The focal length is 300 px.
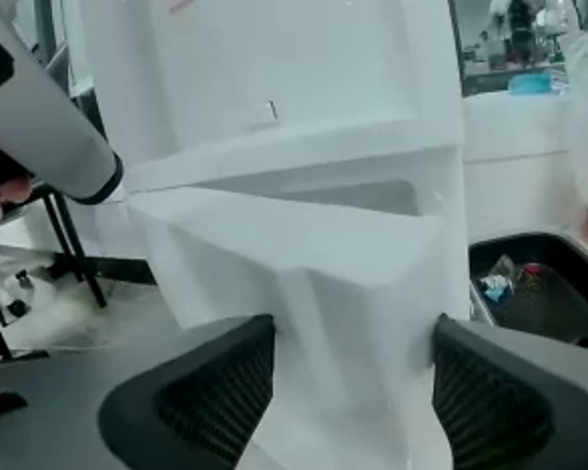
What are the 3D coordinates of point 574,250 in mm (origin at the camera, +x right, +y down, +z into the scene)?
(376, 38, 310)

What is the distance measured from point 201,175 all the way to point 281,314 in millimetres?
158

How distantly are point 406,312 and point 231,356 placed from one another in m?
0.05

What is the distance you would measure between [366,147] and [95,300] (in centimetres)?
111.7

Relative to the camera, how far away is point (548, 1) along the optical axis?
0.32 m

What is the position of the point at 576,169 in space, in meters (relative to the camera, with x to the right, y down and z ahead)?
(0.381, -0.074, 0.297)

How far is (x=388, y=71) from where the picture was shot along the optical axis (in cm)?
17.0

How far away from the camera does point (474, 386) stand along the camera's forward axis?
66 millimetres

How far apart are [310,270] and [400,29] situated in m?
0.16

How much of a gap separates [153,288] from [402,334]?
102.0 centimetres

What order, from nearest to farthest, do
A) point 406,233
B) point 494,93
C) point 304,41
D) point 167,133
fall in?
point 406,233
point 304,41
point 167,133
point 494,93

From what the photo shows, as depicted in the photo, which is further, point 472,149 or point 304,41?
point 472,149

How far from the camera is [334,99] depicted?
0.20m

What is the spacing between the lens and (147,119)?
10.01 inches

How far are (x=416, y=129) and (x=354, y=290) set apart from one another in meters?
0.13

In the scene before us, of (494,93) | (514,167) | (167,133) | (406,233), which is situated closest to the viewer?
(406,233)

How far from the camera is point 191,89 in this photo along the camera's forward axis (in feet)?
0.78

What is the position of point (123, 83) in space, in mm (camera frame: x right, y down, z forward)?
(-156, -125, 237)

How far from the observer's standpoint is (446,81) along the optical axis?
0.14 meters

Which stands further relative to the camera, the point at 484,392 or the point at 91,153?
the point at 91,153

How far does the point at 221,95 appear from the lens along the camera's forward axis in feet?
0.75

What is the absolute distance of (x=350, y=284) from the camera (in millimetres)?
78

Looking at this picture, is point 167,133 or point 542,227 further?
point 542,227
